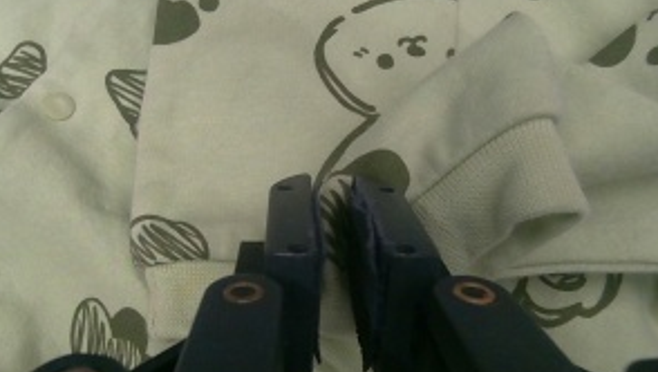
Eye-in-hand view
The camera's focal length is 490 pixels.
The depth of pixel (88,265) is 0.132 m.
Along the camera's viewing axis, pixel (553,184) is 0.093 m out.
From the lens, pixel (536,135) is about 0.096 m away.
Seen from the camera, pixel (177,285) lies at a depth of 0.117 m.
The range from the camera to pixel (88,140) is 0.145 m.
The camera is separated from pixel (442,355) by 0.067 m.
